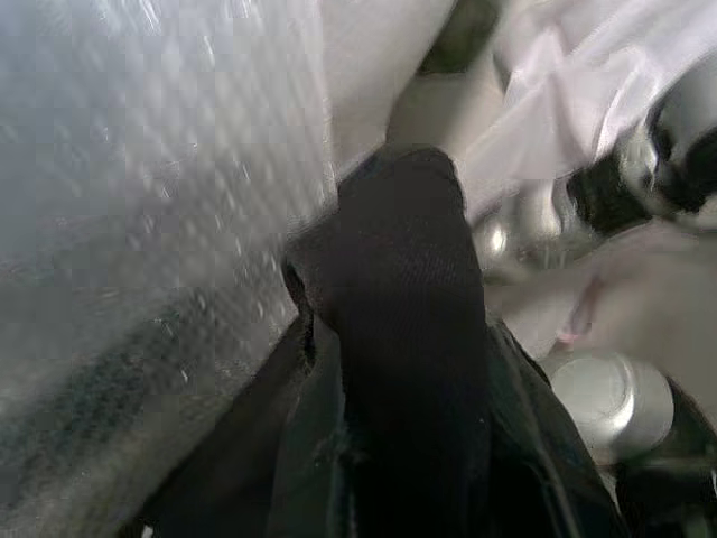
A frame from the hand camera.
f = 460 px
<question>Check whether the distance from the camera to the black garment at <408, 370> is below 0.16 m.</question>
<answer>yes</answer>
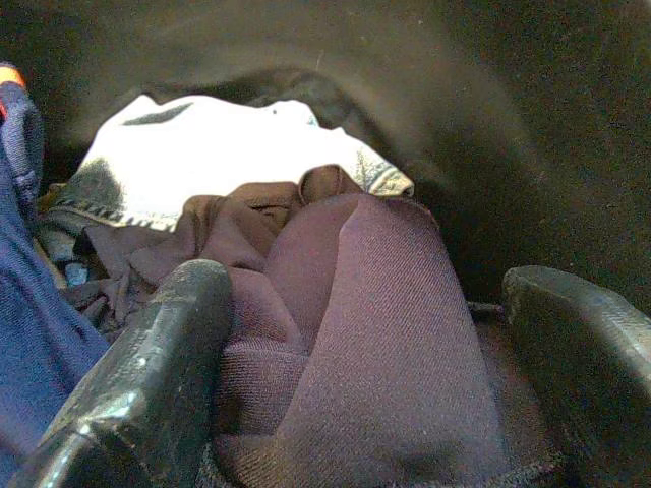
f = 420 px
<question>Check whether the distance from the camera to the maroon garment at <355, 306> is below 0.06 m.</question>
<answer>no</answer>
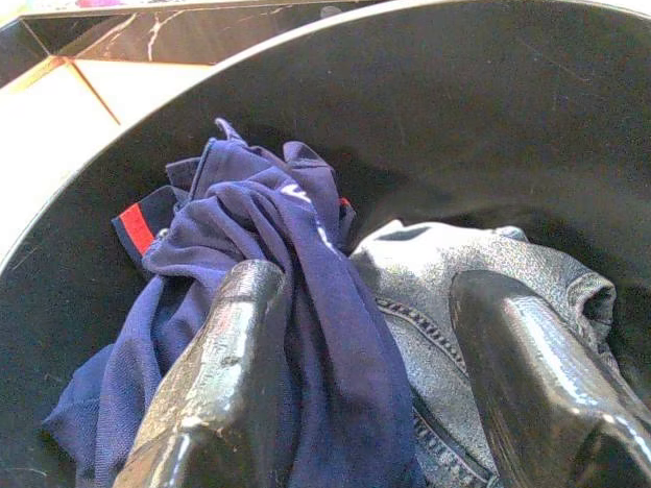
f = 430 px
<question>Check whether the distance from the camera to the point at <430, 424> is below 0.15 m.</question>
<answer>no</answer>
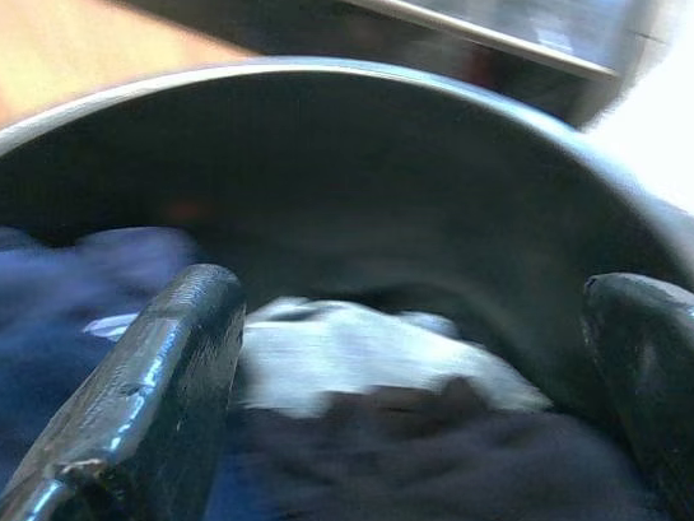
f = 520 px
<question>Check whether the distance from the camera to the point at <627, 344> is below 0.19 m.</question>
<answer>yes</answer>
